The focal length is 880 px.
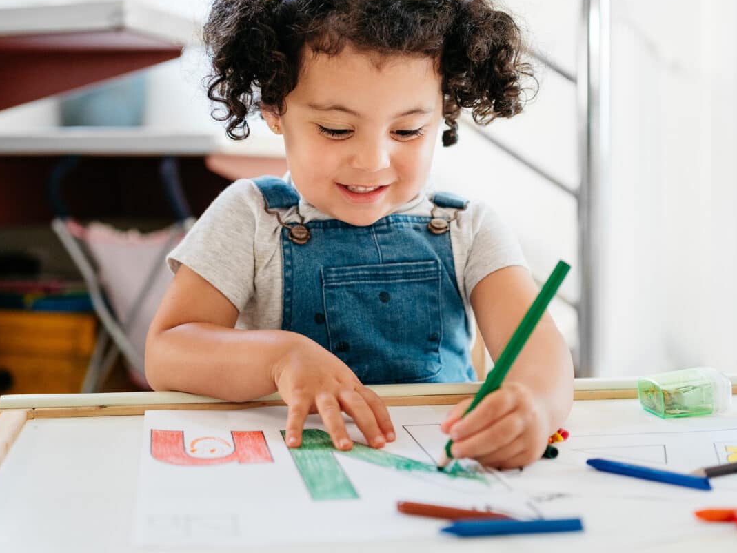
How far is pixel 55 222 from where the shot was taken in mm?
1591

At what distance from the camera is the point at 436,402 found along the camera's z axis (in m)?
0.67

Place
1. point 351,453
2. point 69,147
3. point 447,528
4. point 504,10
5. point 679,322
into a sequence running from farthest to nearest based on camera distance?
1. point 679,322
2. point 69,147
3. point 504,10
4. point 351,453
5. point 447,528

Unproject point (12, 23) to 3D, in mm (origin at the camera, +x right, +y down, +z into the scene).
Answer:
(-477, -339, 1175)

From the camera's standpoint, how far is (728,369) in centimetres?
214

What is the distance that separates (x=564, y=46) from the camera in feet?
7.13

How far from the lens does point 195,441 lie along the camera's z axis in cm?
56

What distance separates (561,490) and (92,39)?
40.3 inches

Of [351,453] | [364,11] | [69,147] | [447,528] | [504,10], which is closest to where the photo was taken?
[447,528]

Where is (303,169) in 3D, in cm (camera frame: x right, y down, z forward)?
(-6, -10, 79)

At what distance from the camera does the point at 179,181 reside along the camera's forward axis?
6.66 ft

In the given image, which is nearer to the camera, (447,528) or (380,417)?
(447,528)

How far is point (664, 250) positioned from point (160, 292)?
51.8 inches

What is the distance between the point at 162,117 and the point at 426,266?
1.90 meters

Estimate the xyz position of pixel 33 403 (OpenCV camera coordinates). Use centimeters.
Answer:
(-23, 9, 62)

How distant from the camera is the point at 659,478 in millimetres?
476

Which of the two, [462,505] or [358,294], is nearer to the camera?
[462,505]

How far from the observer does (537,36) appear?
84.1 inches

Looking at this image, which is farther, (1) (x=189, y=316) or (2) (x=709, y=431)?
(1) (x=189, y=316)

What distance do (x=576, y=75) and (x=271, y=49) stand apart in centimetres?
72

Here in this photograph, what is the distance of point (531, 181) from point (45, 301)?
119cm

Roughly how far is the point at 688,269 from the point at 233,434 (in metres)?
1.87

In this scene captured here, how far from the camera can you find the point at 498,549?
386 millimetres
